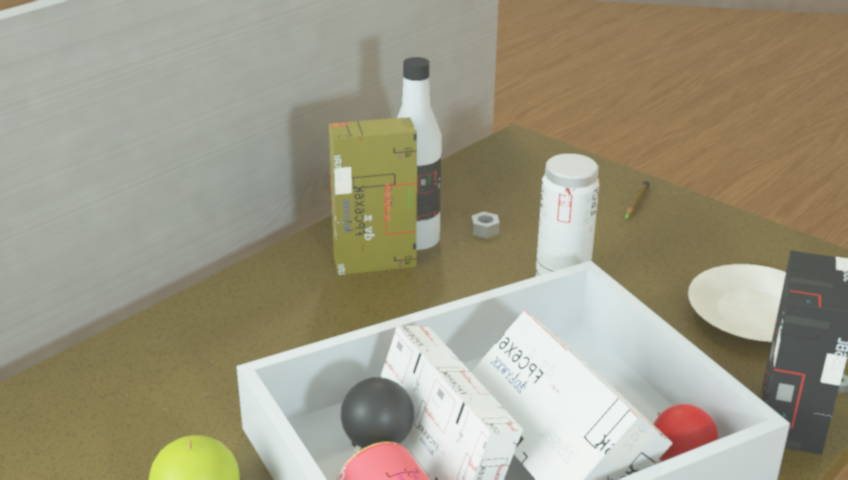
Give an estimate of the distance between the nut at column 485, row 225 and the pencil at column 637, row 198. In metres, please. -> Roughly 0.22 meters.
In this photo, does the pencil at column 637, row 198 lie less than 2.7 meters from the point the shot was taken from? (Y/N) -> Y.
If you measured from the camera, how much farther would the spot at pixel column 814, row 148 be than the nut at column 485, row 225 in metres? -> Roughly 1.70 meters.
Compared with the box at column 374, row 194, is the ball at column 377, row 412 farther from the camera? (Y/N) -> N.
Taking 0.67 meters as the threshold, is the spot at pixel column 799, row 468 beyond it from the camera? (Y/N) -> Y.
